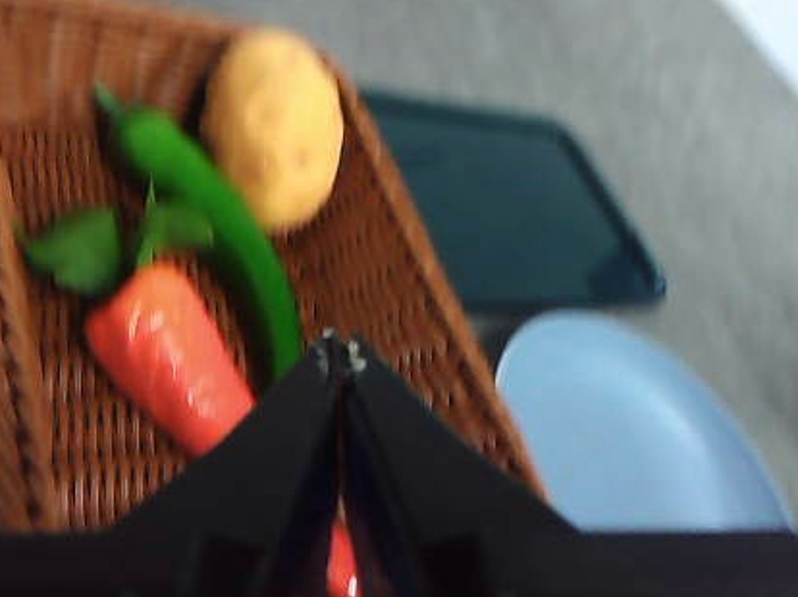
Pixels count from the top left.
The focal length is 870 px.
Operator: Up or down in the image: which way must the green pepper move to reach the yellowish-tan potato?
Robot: up
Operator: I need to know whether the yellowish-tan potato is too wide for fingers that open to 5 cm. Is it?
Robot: Yes.
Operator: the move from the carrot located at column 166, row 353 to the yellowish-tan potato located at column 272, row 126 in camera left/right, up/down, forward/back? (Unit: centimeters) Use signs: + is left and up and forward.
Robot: [-3.1, +8.4, +6.9]
